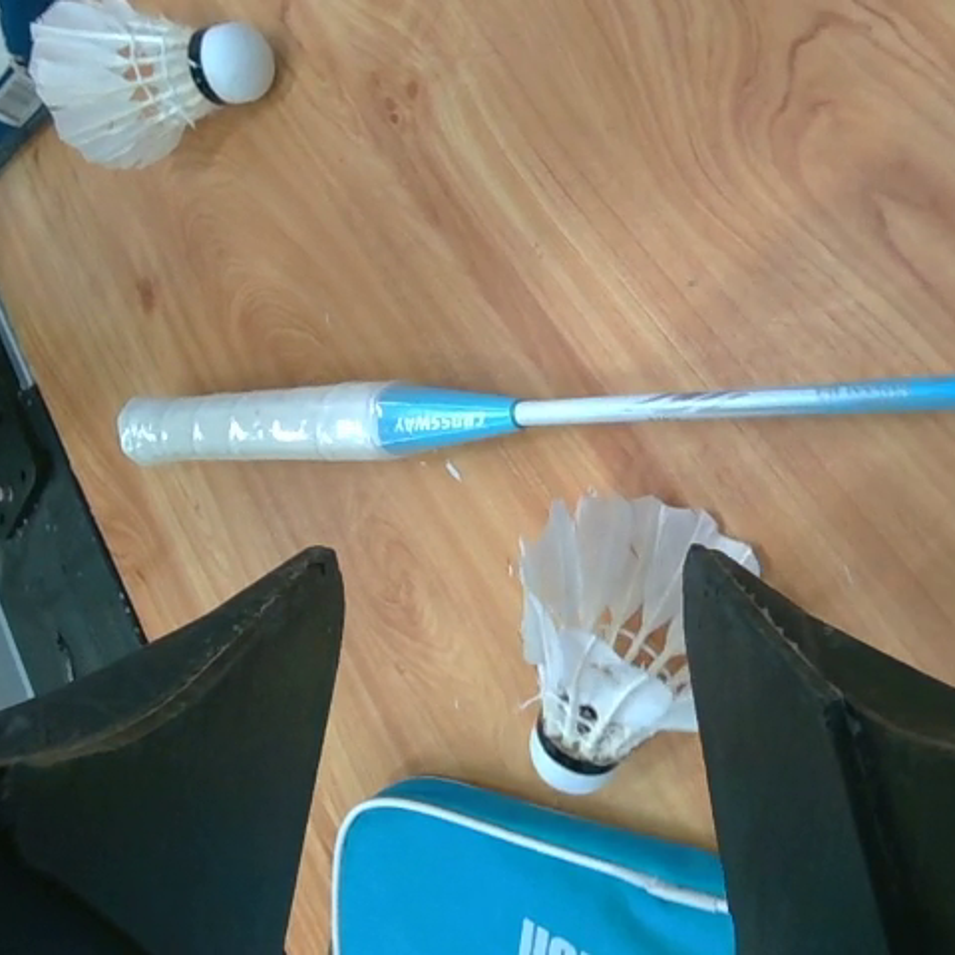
Does the ray from the fingers go within 1in of the white shuttlecock located at <605, 556>? Answer yes or no.
no
Could you tell me how far to the left or right the white racket handle is from the fingers (inches)? Count right as positive.
-2.7
Along the approach direction, how far is the white racket handle past the fingertips (inches)?
4.5
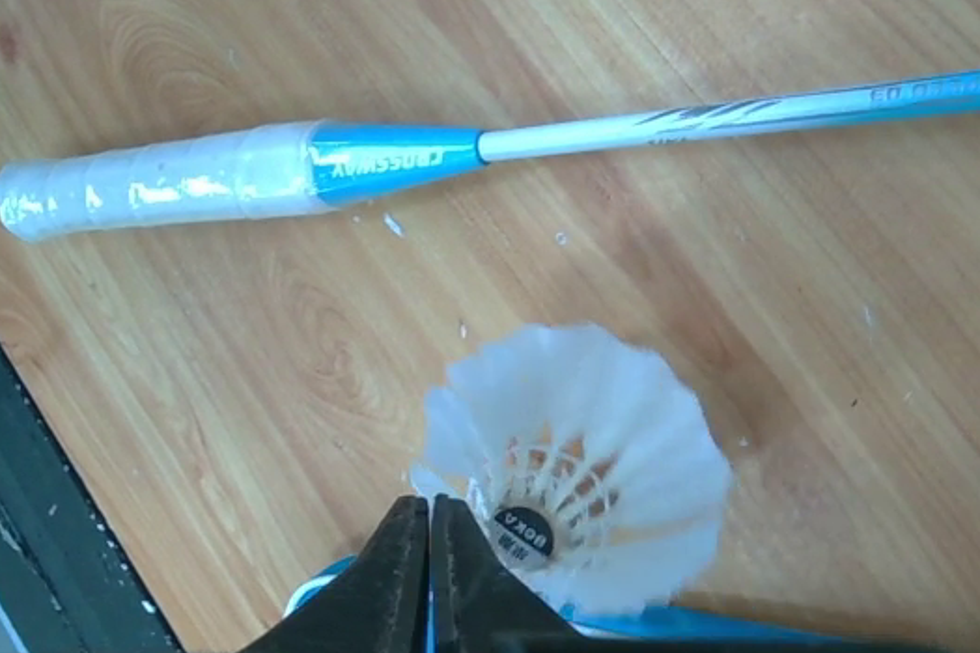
Does the ray from the fingers go within 0.8in of the white shuttlecock? Answer yes or no.
no
Could you tell me how far to the left or right the white racket handle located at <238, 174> is from the fingers (inches)? Positive means right.
-2.0
Along the approach direction, how far is the white shuttlecock past the fingertips (inches)?
0.5
